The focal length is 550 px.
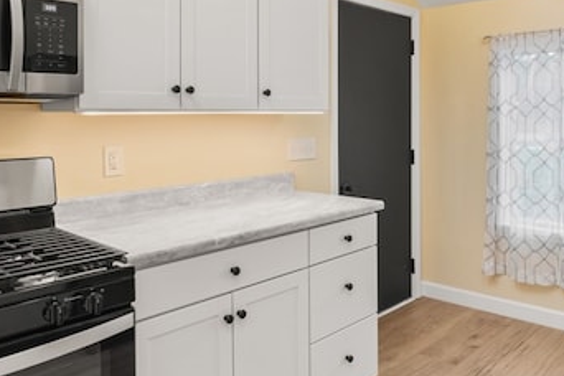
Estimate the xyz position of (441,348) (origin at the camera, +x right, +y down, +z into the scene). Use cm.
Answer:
(97, 96, 333)

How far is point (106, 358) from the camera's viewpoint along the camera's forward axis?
5.59 feet

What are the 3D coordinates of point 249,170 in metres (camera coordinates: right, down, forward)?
(-0.16, -0.10, 2.92)

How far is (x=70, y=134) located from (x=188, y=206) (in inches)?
23.8

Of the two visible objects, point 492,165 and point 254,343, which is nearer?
point 254,343

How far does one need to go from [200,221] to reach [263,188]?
73cm

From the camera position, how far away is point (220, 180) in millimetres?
2774

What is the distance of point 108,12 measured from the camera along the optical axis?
1972mm

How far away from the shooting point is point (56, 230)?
2.10 metres

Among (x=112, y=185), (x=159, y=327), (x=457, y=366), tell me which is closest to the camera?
(x=159, y=327)

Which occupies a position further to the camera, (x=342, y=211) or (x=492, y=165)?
(x=492, y=165)

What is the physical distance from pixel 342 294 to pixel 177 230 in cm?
84

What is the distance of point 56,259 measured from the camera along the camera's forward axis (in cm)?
170

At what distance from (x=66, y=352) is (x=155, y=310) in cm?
33

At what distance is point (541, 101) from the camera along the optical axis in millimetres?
3347

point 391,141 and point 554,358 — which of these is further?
point 391,141

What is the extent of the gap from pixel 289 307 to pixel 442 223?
2.17m

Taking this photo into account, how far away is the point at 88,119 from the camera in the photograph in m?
2.31

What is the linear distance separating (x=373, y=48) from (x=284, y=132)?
1029 millimetres

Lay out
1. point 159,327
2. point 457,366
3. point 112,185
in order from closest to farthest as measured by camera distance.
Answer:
point 159,327
point 112,185
point 457,366

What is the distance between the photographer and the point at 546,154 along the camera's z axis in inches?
133

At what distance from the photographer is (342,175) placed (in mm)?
3438

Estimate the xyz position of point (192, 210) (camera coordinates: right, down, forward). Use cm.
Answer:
(-39, 9, 252)
